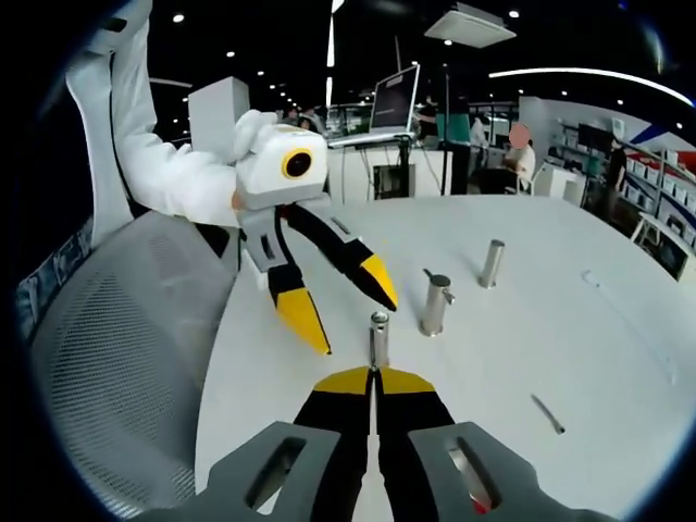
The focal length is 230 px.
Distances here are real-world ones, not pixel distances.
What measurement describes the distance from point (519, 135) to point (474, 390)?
2.954m

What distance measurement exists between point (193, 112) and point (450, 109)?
502.2cm

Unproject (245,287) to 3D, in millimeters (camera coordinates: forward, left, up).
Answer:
(309, 172, -31)

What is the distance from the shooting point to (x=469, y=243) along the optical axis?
384 millimetres

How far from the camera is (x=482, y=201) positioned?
0.588 meters

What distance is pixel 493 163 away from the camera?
10.515ft

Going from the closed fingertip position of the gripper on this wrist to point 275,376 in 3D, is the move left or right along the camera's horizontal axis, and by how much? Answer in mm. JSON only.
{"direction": "left", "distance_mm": 85}

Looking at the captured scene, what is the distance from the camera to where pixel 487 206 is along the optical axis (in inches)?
22.06

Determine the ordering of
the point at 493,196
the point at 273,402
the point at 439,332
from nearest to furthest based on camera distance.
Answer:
the point at 273,402, the point at 439,332, the point at 493,196

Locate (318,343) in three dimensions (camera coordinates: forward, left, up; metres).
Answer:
(0.142, 0.029, -0.050)

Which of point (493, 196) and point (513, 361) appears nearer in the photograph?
point (513, 361)

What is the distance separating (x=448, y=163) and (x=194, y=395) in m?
2.249

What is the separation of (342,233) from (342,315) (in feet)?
0.328

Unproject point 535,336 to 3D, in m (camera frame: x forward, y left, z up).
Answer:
(0.199, -0.196, -0.080)

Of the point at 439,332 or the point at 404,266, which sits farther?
the point at 404,266

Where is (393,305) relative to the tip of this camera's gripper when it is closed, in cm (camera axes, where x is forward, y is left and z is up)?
(6.0, -2.1, 3.0)

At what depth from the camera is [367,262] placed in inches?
7.47

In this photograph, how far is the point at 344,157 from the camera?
1880mm

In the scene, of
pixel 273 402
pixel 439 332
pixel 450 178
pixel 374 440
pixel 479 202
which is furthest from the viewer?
pixel 450 178

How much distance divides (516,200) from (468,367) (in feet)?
2.210

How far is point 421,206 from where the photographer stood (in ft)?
1.822

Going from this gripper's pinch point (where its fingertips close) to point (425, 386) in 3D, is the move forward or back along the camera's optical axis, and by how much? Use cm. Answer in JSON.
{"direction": "back", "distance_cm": 4.0}

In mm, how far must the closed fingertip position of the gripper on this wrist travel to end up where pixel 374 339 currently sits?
48

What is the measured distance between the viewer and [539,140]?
3.461 meters

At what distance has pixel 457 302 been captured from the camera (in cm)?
26.1

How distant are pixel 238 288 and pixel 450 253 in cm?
33.4

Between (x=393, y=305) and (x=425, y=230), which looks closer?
(x=393, y=305)
